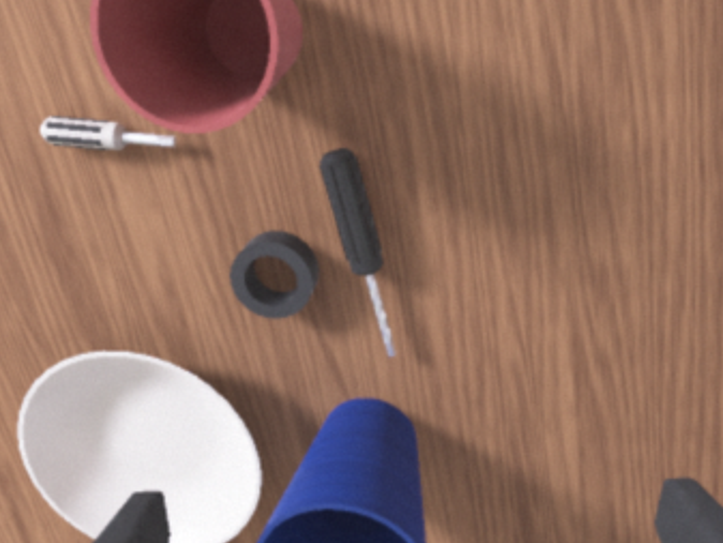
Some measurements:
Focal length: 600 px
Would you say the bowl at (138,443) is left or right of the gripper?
That's left.
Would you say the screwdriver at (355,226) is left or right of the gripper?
That's left.
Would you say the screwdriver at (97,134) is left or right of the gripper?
That's left.
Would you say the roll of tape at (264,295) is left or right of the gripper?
That's left.
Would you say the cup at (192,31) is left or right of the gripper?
That's left.
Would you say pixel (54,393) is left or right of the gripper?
That's left.
